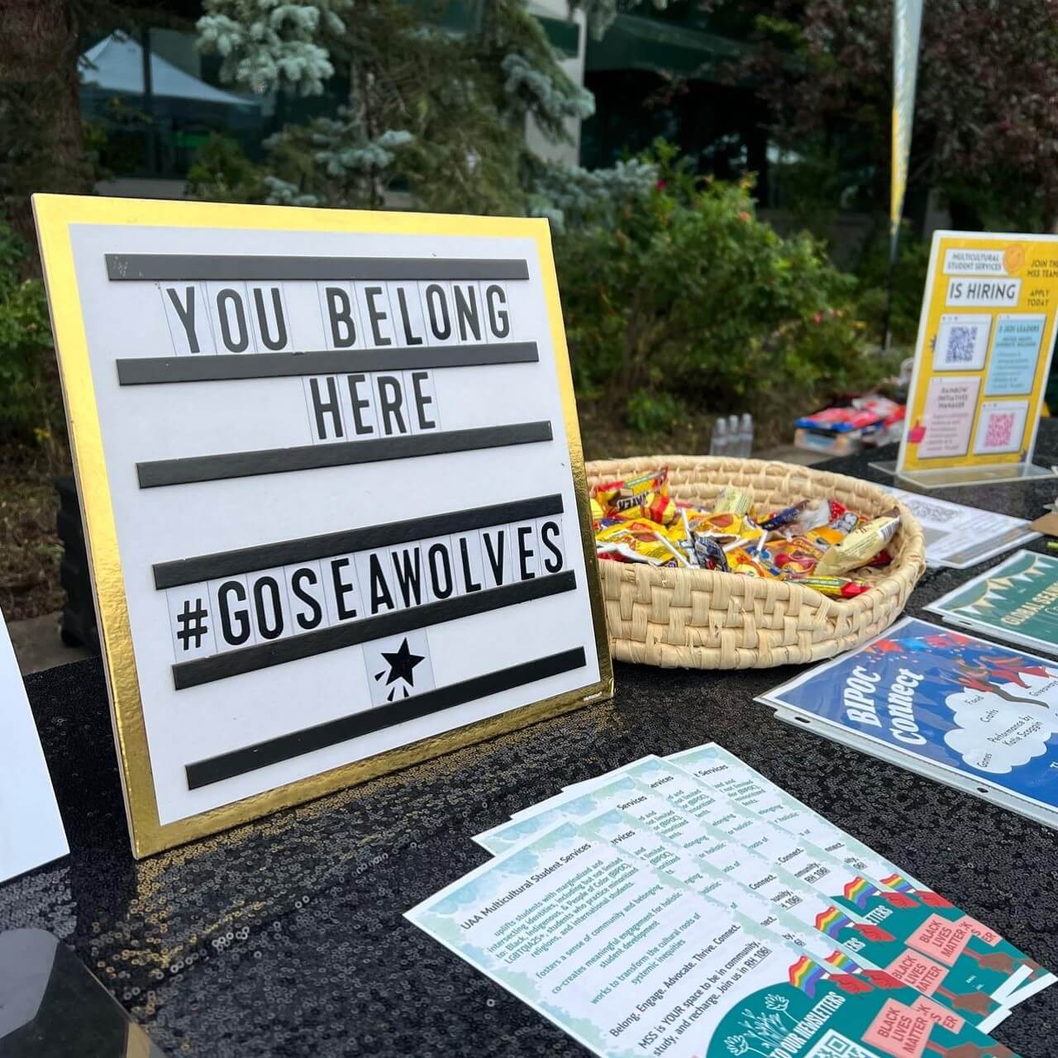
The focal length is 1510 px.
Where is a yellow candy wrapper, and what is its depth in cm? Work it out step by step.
Location: (860, 546)
Endpoints: (817, 574), (899, 517)
Apparent size = sqrt((899 - 817)**2 + (574 - 517)**2) = 100 px
Physical size ~ 8.7 cm
Depth = focal length * physical size / apparent size = 1510 * 8.7 / 100 = 131.4 cm
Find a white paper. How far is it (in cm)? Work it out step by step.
Location: (963, 530)
Endpoints: (886, 490), (1034, 539)
Apparent size = sqrt((1034 - 886)**2 + (539 - 490)**2) = 156 px
Physical size ~ 16.2 cm
Depth = focal length * physical size / apparent size = 1510 * 16.2 / 156 = 156.8 cm
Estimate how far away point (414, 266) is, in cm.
106.8
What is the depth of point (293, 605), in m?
0.996
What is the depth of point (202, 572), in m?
0.966
